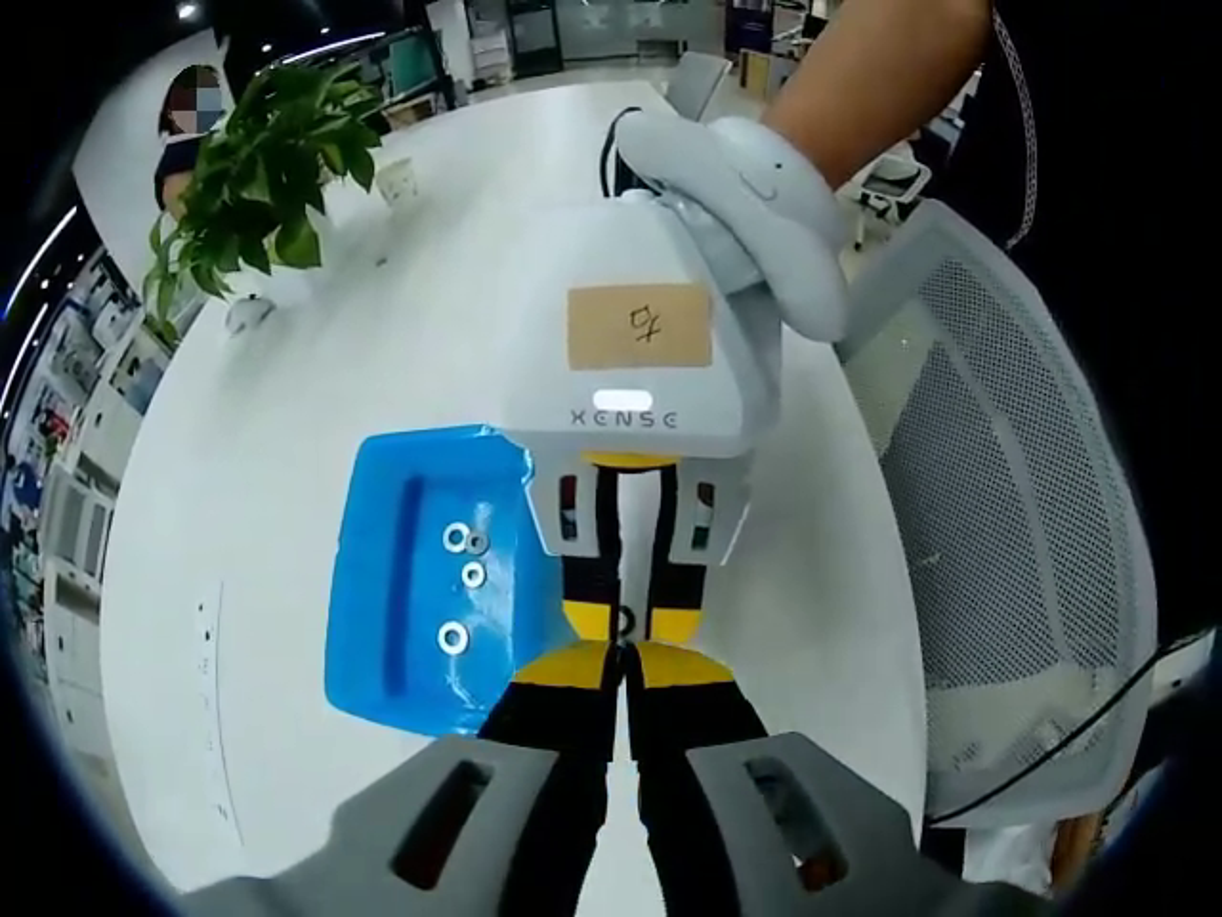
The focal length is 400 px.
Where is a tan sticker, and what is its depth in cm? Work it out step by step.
Location: (625, 325)
Endpoints: (568, 326), (709, 326)
Apparent span = 709 − 568 = 141 px
True span ≈ 2.4 cm
Depth = focal length × true span / apparent span = 400 × 2.4 / 141 = 6.8 cm
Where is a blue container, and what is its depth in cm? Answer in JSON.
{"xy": [422, 482], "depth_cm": 25.7}
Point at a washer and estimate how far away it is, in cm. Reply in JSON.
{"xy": [451, 635], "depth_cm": 21.1}
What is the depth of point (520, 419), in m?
0.07
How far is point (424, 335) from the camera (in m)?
0.34
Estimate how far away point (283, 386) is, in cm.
32.9
